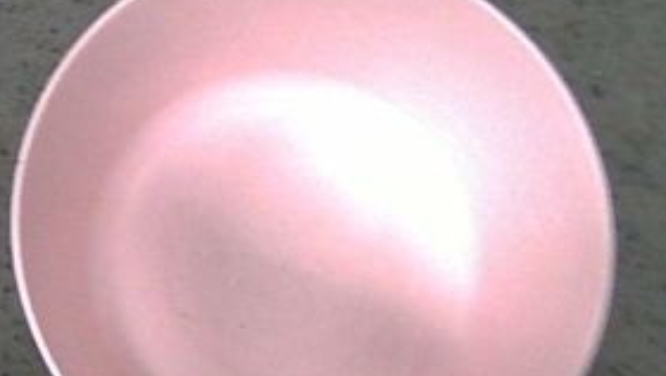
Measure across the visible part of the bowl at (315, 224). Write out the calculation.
Real size: about 11.9 cm
Edges: (13, 236), (612, 236)
Size in the image = 612 - 13 = 599 px
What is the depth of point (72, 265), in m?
0.205
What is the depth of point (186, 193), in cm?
22.8
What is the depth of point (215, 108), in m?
0.224
